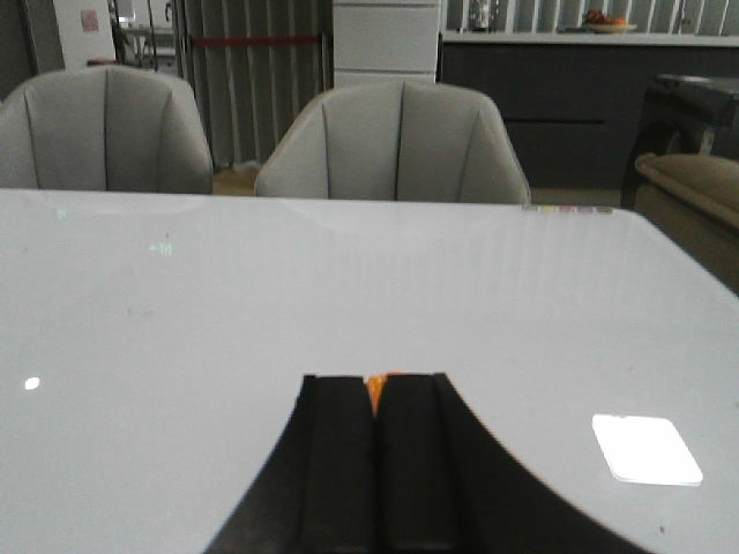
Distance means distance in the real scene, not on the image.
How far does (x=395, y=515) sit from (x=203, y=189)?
108.7 cm

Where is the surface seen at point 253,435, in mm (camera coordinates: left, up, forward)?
(78, -119, 395)

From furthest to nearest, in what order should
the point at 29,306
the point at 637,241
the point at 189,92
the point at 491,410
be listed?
the point at 189,92 > the point at 637,241 > the point at 29,306 > the point at 491,410

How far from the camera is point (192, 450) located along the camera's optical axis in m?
0.38

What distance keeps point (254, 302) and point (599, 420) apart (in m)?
0.34

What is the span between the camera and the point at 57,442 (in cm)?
38.6

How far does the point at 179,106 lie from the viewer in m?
1.16

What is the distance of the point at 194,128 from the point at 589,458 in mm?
987

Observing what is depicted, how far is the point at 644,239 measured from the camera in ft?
2.54

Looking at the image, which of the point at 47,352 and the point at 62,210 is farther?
the point at 62,210

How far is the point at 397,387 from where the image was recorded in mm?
110

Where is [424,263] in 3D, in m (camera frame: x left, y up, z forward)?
(-0.070, 0.000, 0.678)

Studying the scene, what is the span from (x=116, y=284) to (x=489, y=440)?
0.60 m

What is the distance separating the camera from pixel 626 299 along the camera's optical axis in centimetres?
60.3

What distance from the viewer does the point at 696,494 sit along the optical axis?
1.153 ft

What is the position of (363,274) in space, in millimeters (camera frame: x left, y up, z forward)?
(3, -12, 651)

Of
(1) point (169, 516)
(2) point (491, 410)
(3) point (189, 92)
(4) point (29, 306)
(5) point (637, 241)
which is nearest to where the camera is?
(1) point (169, 516)

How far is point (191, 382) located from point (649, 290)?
485 millimetres

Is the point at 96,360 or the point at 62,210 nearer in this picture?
the point at 96,360

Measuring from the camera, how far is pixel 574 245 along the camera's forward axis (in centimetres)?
74.5

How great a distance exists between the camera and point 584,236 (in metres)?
0.78

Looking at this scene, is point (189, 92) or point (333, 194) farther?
point (189, 92)
